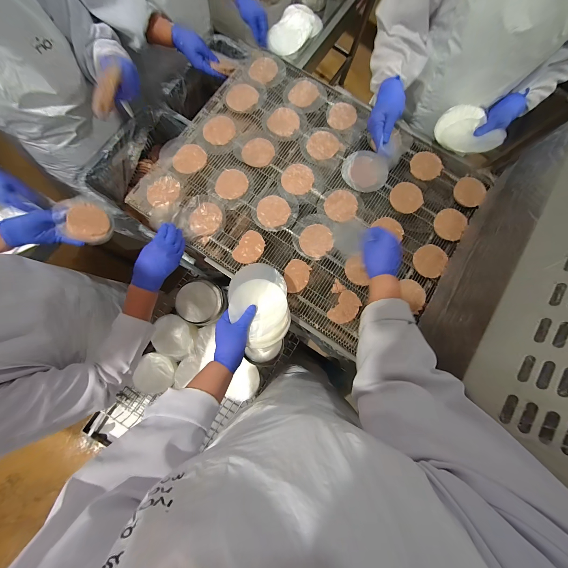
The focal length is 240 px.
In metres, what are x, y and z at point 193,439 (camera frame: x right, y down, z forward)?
(-0.135, 0.231, 0.359)

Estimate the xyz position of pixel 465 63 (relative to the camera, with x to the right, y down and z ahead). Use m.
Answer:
(0.409, -0.497, 0.545)

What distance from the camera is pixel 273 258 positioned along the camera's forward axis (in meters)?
0.611

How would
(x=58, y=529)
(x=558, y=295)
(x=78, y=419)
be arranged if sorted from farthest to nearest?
1. (x=78, y=419)
2. (x=558, y=295)
3. (x=58, y=529)

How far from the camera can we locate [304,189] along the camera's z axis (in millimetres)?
641

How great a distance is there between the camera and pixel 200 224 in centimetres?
61.2

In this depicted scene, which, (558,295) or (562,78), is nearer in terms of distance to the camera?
(558,295)

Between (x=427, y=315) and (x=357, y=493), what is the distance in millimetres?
437

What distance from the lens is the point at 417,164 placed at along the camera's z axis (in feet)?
2.147

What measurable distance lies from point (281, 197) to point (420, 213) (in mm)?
369

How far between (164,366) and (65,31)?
0.923m

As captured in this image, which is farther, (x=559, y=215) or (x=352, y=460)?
(x=559, y=215)

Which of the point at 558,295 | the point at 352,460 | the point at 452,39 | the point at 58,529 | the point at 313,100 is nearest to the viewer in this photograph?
the point at 352,460

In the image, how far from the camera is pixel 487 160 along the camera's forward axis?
6.546ft

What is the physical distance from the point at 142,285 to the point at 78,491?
14.06 inches

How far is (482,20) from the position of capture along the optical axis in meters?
0.487

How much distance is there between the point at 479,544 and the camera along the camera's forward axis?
0.147 meters

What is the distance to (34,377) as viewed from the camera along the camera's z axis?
0.406 m

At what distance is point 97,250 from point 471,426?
1.472m

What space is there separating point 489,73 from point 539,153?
21.3 centimetres

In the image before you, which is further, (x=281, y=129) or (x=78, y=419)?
(x=281, y=129)

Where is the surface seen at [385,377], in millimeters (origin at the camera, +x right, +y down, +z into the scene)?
(160, 148, 381)

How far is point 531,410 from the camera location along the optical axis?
297mm
